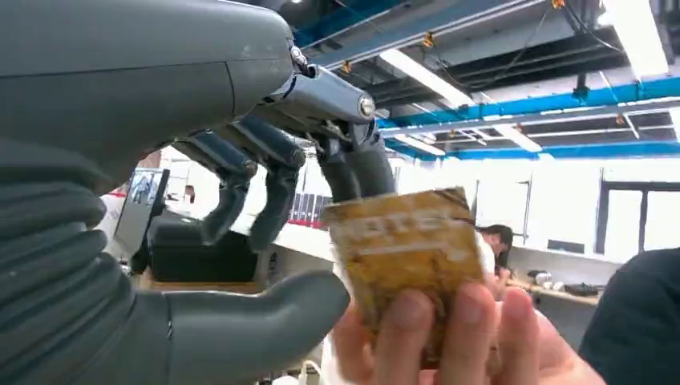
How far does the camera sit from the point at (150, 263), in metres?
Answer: 0.660m
